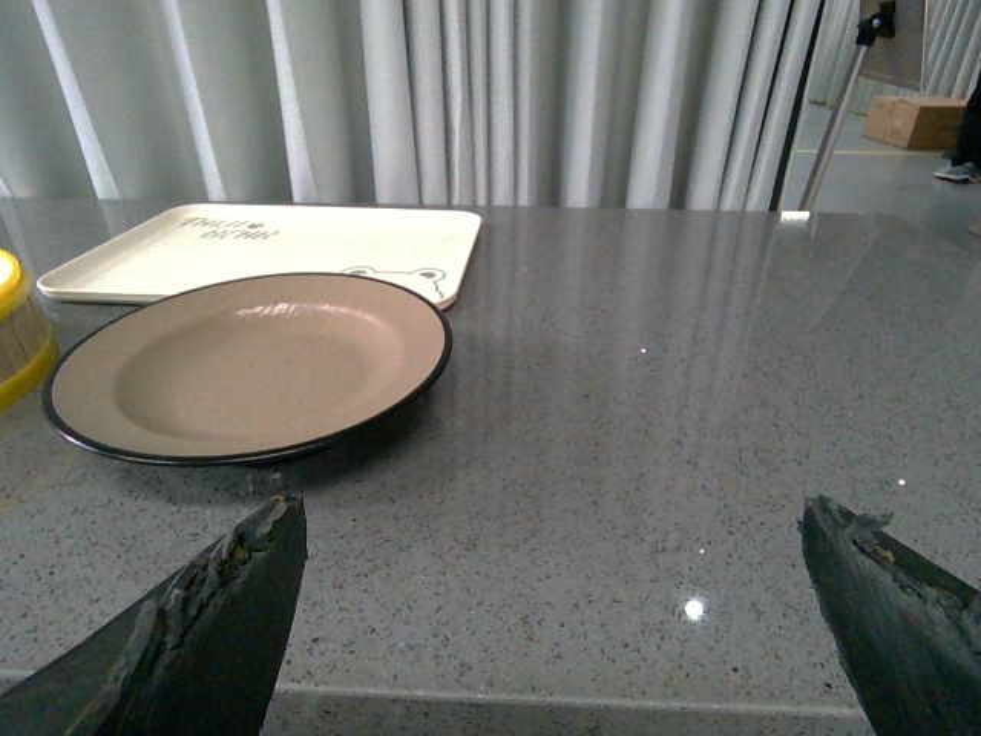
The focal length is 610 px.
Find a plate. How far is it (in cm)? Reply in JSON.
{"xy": [246, 368], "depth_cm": 39.3}
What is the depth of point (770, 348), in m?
0.46
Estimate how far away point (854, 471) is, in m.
0.34
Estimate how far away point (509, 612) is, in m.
0.26
